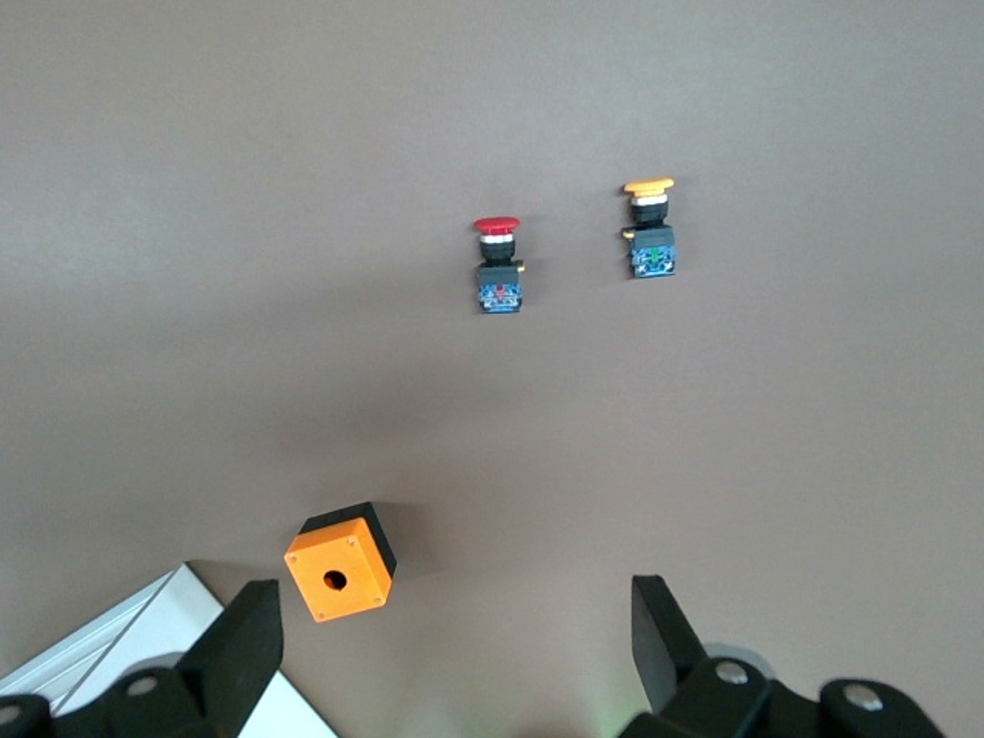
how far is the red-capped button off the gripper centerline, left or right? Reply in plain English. 0.5 in to the right to line up with the red-capped button.
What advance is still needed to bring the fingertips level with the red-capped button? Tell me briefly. 13.3 in along the approach axis.
